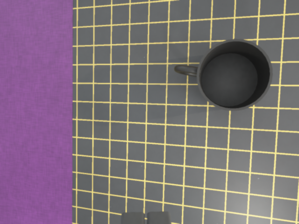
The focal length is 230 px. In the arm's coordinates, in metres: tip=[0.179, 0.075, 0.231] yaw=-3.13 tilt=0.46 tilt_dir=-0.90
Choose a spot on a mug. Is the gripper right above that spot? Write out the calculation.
Mug: at (232, 74)
Where the gripper would land: (197, 126)
Error right in the picture ≈ 0.054 m
Error up in the picture ≈ 0.084 m
Picture right, in the arm's axes = (cos(yaw), sin(yaw)) = (cos(-3.13), sin(-3.13)) = (-1.000, -0.012)
Picture up, in the arm's axes = (-sin(yaw), cos(yaw)) = (0.012, -1.000)
Move = error right · picture right + error up · picture up = 0.054 · (-1.000, -0.012) + 0.084 · (0.012, -1.000) = (-0.053, -0.085) m
New position = tip + move = (0.179, 0.075) + (-0.053, -0.085) = (0.126, -0.010) m
Distance to move = √((-0.053)² + (-0.085)²) = 0.100 m
Lined up (within 0.02 m)? 0.100 ≥ 0.02, so no
